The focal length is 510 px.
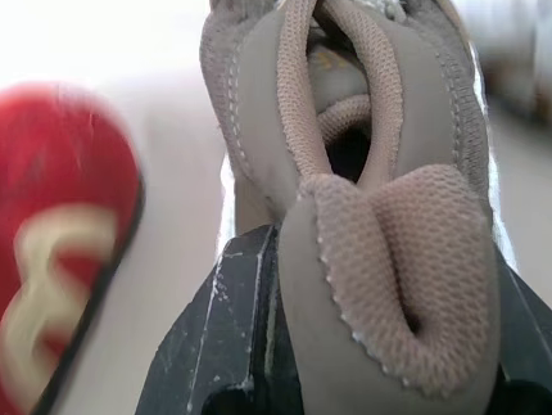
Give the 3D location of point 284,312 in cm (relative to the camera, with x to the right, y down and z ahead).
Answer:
(0.1, 1.4, 6.7)

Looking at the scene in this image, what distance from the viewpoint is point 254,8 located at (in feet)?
0.370

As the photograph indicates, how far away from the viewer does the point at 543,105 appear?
0.682 ft

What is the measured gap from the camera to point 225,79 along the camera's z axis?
0.101 metres

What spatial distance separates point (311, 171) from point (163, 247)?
108 mm

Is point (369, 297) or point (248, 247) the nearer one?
point (369, 297)

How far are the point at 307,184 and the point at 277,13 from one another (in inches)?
1.79

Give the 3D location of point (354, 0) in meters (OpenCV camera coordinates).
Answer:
(0.017, -0.044, 0.107)

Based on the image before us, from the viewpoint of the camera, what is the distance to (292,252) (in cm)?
6.1

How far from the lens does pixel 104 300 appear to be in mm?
160

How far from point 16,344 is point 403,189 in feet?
0.338

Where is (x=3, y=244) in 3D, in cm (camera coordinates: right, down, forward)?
(-6.7, 0.9, 12.8)

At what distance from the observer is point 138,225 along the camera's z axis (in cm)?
18.0

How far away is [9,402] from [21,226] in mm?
43

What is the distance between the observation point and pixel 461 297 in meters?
0.057

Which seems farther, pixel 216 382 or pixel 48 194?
pixel 48 194

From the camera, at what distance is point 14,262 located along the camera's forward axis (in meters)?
0.128

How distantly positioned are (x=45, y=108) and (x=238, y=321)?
0.139 meters

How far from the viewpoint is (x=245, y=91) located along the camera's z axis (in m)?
0.091

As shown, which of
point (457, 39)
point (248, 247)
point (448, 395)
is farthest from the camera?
point (457, 39)

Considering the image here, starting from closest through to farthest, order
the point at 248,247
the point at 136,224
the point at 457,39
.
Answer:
the point at 248,247, the point at 457,39, the point at 136,224

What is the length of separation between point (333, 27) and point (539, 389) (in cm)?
7.2
